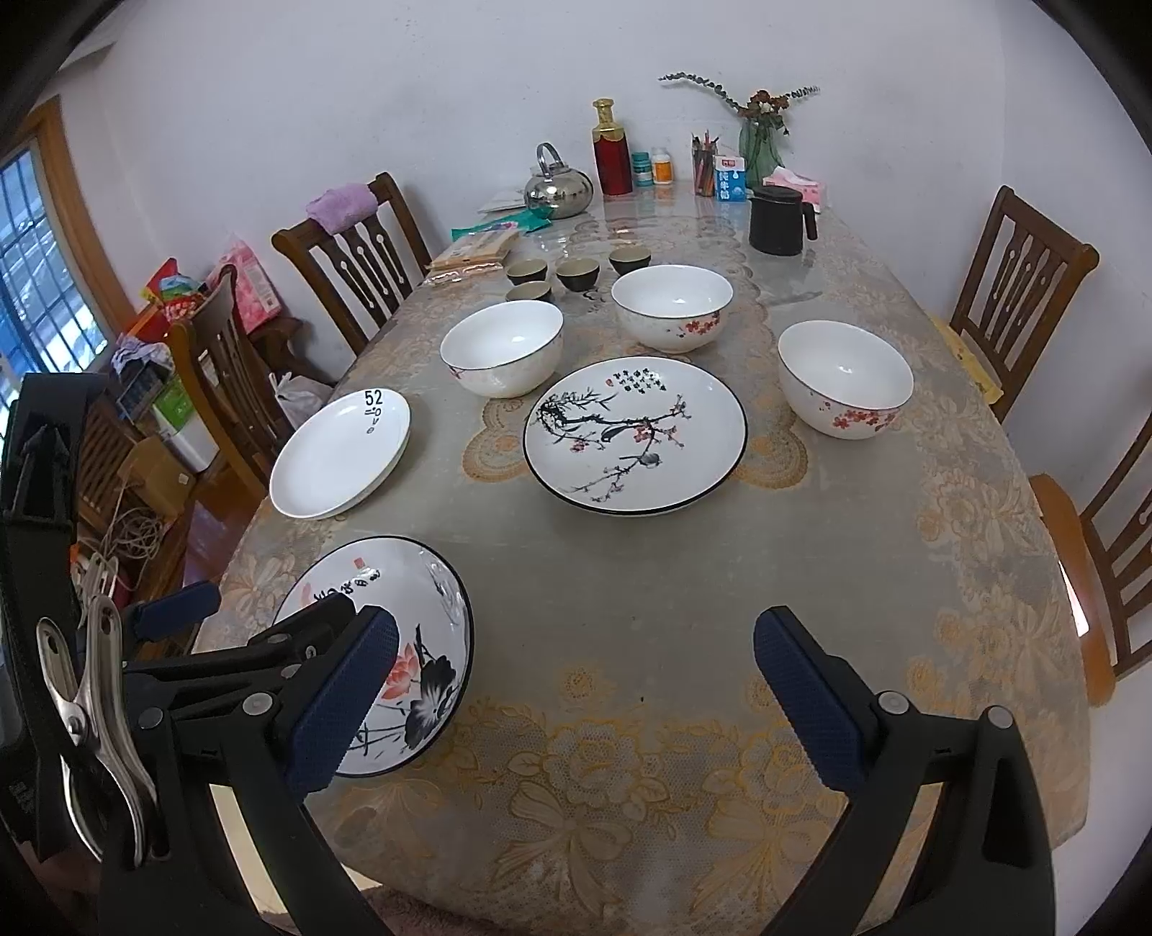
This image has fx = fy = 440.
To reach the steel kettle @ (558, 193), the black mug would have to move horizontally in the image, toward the left.
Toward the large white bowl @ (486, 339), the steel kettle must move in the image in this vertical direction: down.
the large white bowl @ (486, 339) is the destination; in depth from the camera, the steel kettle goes closer
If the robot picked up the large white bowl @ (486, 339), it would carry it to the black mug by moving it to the right in the frame.
